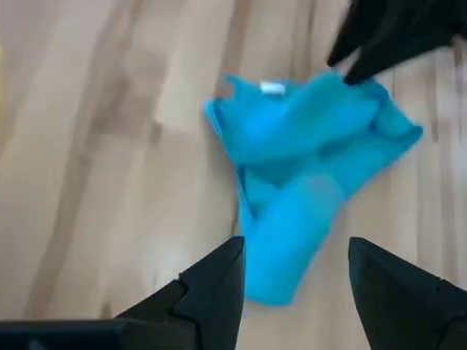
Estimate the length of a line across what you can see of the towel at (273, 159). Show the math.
True span ≈ 14.7 cm
Endpoints: (206, 106), (338, 211)
Apparent span = √((338 − 206)² + (211 − 106)²) = 169 px
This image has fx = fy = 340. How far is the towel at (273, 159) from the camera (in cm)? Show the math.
Depth = focal length × true span / apparent span = 340 × 14.7 / 169 = 29.6 cm
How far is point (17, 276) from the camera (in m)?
0.217
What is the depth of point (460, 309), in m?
0.061
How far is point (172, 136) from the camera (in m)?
0.287
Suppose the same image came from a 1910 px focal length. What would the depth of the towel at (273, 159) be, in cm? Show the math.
Depth = focal length × true span / apparent span = 1910 × 14.7 / 169 = 166.1 cm
